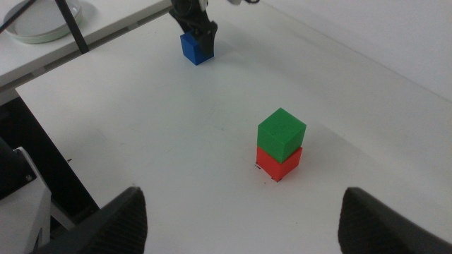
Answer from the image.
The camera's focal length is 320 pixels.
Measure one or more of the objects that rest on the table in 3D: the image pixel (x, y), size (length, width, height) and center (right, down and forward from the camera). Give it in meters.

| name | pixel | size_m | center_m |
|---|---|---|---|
| red cube | [277, 171] | [0.069, 0.034, 0.052] | [0.082, 0.062, 0.507] |

